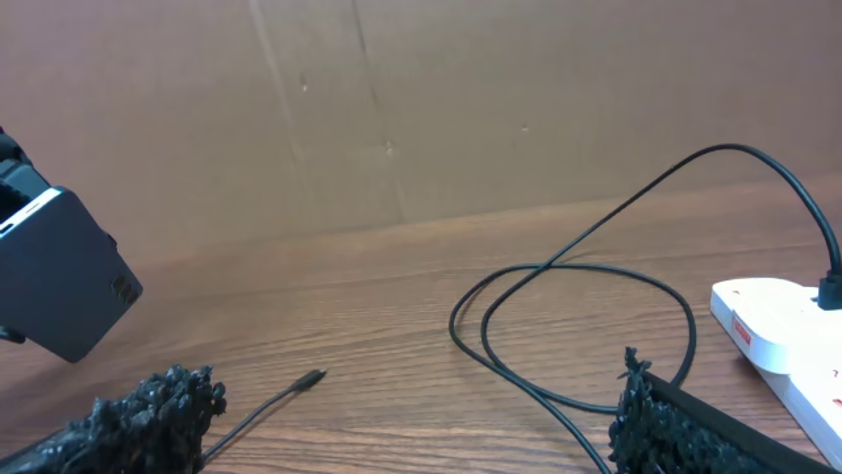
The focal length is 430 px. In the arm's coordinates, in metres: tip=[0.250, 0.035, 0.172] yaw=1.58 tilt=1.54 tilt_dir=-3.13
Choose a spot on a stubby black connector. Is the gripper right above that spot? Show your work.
Stubby black connector: pixel (832, 283)
Going straight down, the gripper lands: below the image
Error right in the image ~ 0.240 m
Error up in the image ~ 0.157 m
Image right, in the arm's axes = (cos(yaw), sin(yaw)) = (cos(1.58), sin(1.58)) = (-0.009, 1.000)
Image up, in the arm's axes = (-sin(yaw), cos(yaw)) = (-1.000, -0.009)
Move = error right * image right + error up * image up = 0.240 * (-0.009, 1.000) + 0.157 * (-1.000, -0.009) = (-0.159, 0.239) m
Goal = tip + move = (0.250, 0.035) + (-0.159, 0.239) = (0.091, 0.274) m
Length of the move = sqrt((-0.159)**2 + 0.239**2) = 0.287 m
Lined up (within 0.02 m)? 0.287 >= 0.02, so no
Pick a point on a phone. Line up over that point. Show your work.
Phone: pixel (71, 289)
Going straight down, the gripper lands: below the image
Error right in the image ~ -0.250 m
Error up in the image ~ 0.172 m
Image right, in the arm's axes = (cos(yaw), sin(yaw)) = (cos(1.58), sin(1.58)) = (-0.009, 1.000)
Image up, in the arm's axes = (-sin(yaw), cos(yaw)) = (-1.000, -0.009)
Move = error right * image right + error up * image up = -0.250 * (-0.009, 1.000) + 0.172 * (-1.000, -0.009) = (-0.170, -0.252) m
Goal = tip + move = (0.250, 0.035) + (-0.170, -0.252) = (0.080, -0.217) m
Length of the move = sqrt((-0.170)**2 + (-0.252)**2) = 0.304 m
Lined up before moving (within 0.02 m)? 0.304 >= 0.02, so no
